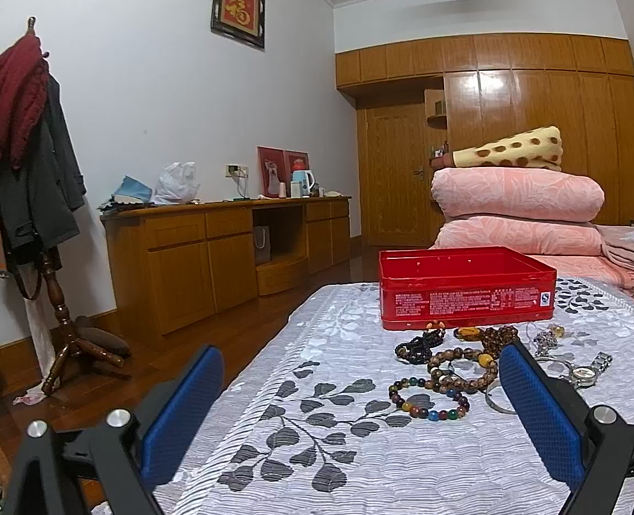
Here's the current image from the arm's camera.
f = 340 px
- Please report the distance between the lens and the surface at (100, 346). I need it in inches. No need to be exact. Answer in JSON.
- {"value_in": 52}
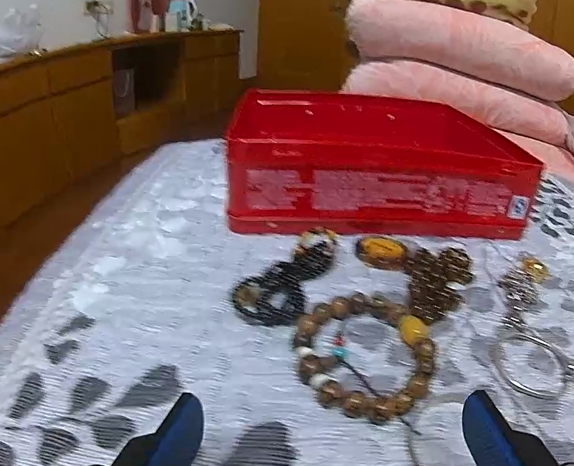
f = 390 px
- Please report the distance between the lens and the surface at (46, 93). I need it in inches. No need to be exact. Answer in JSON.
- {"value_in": 50}
